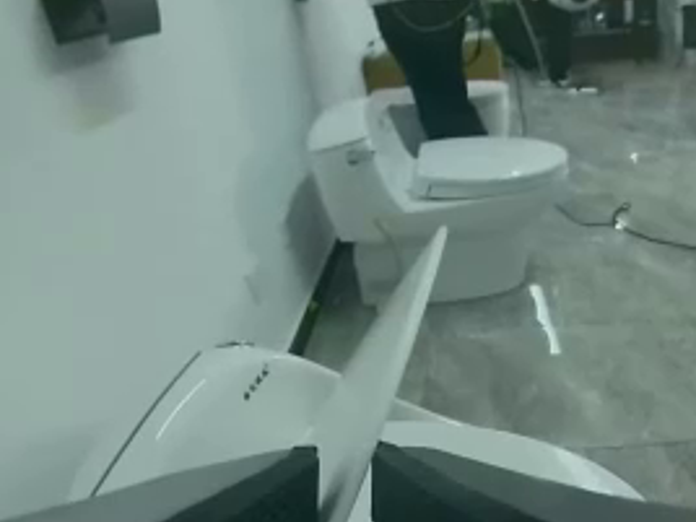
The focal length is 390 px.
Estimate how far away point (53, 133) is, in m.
0.49
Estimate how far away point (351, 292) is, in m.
1.44
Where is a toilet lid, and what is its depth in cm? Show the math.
Pixel: (458, 170)
Opposite edges: (416, 168), (564, 168)
Size in the image = 564 − 416 = 148 px
Physical size ≈ 40.9 cm
Distance = focal length × physical size ÷ size in the image = 390 × 40.9 ÷ 148 = 107.8 cm
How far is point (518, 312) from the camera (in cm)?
115.8
